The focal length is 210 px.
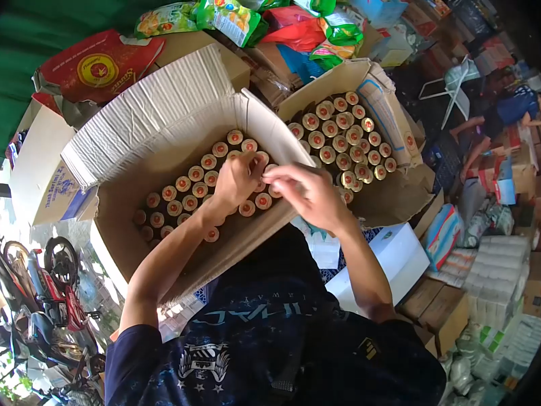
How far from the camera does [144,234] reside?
0.55m

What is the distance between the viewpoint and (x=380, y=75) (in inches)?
18.24

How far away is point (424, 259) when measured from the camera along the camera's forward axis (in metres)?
1.25

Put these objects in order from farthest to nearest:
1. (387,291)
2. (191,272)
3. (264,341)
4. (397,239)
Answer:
(397,239)
(191,272)
(387,291)
(264,341)

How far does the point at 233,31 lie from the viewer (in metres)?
0.43

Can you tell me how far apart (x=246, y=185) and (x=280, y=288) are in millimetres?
201

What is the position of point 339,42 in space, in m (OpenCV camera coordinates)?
(0.214, -0.474, 0.459)

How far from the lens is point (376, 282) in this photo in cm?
32.6

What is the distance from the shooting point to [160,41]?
459 millimetres

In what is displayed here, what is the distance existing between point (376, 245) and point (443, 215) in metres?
0.85

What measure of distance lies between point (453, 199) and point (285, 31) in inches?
91.15

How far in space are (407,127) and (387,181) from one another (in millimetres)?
200

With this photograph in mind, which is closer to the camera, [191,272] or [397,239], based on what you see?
[191,272]

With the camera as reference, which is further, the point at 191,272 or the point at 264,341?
the point at 191,272

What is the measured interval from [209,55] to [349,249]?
42.9 centimetres

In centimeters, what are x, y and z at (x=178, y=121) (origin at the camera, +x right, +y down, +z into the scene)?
(-19.2, -17.3, 38.6)

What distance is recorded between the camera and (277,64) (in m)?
0.51

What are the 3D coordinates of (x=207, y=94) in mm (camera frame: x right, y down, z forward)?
(-125, -222, 370)

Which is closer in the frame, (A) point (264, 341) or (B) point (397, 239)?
(A) point (264, 341)

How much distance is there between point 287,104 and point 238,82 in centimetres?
20.6

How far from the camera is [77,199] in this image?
462mm

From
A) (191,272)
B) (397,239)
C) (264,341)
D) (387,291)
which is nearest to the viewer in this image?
(264,341)

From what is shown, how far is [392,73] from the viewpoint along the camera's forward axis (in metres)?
1.68
